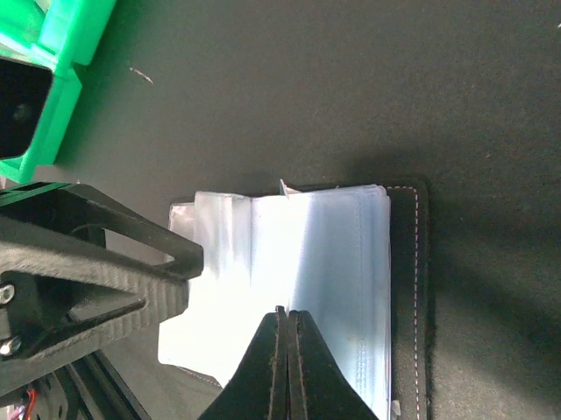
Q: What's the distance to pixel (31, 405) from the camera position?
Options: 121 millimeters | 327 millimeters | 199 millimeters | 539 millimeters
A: 327 millimeters
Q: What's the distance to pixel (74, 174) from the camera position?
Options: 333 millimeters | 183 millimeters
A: 333 millimeters
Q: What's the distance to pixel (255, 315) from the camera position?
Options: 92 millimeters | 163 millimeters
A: 163 millimeters
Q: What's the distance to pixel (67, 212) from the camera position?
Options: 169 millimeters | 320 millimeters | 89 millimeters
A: 169 millimeters
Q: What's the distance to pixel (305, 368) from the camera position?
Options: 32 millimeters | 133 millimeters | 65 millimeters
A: 65 millimeters
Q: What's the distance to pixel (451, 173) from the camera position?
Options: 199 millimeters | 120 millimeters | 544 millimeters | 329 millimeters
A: 120 millimeters
